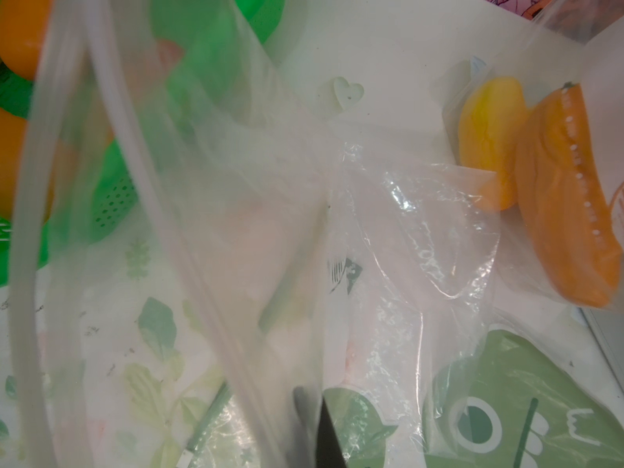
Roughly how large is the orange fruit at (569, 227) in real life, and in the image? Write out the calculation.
Physical size ≈ 14.4 cm
Edge pixels: (538, 103), (590, 305)
Size in the image = √((590 − 538)² + (305 − 103)²) = 209 px
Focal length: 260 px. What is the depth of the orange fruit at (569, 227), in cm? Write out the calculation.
Depth = focal length × physical size / size in the image = 260 × 14.4 / 209 = 17.9 cm
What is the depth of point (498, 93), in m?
0.238
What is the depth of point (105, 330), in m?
0.227
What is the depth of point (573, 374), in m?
0.271
